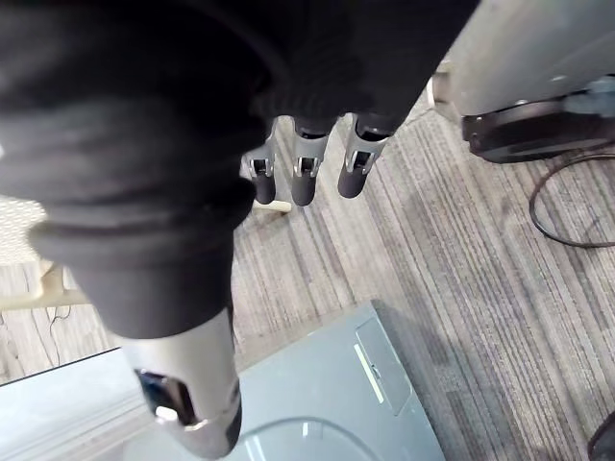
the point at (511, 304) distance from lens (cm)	44.6
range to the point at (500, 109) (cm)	34.8
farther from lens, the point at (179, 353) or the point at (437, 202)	point at (437, 202)
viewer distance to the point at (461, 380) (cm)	49.5
